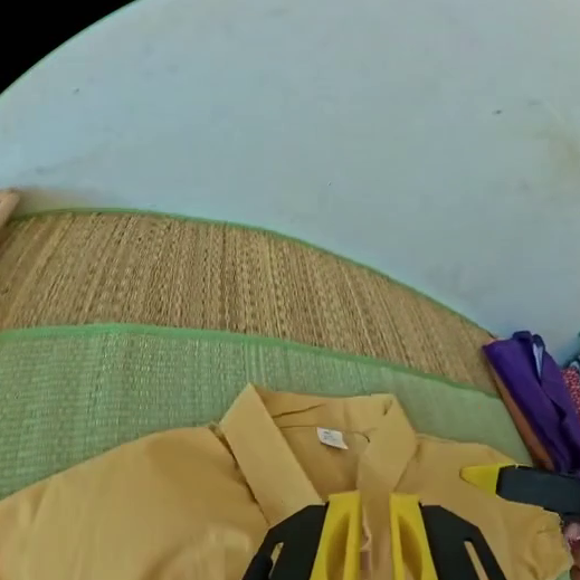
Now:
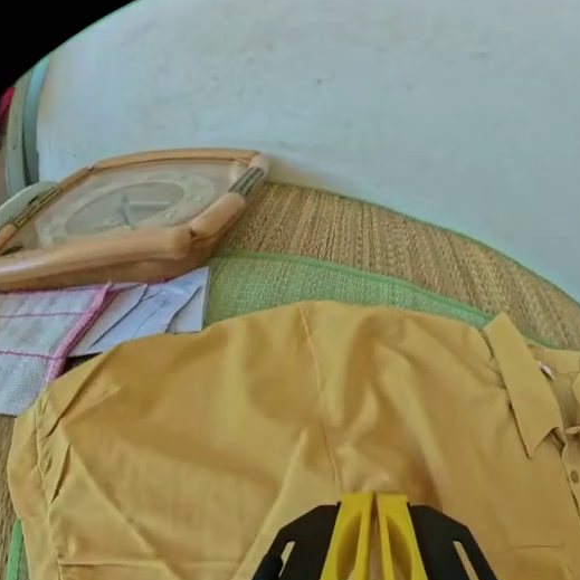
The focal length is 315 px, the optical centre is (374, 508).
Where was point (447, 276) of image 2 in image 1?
[197, 293]
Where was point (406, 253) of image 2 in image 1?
[148, 274]
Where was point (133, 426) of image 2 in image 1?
out of view
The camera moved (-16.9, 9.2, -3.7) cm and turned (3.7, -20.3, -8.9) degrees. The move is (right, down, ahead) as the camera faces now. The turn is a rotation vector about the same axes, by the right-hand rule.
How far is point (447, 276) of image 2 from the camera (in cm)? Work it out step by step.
Match in image 1: (197, 293)
Lens distortion: too large to triangulate
Estimated depth: about 40.0 cm
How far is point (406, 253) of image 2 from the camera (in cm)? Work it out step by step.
Match in image 1: (148, 274)
Lens distortion: too large to triangulate
Estimated depth: about 38.5 cm
